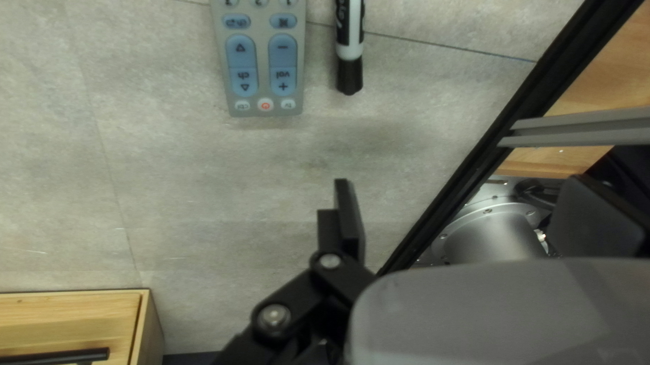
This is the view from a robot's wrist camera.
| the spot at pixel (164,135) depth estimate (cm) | 26 |
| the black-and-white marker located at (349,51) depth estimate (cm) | 21 |
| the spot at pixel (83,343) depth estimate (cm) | 38 |
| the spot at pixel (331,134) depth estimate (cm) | 28 |
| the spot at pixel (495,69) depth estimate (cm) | 25 |
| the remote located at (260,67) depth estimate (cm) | 21 |
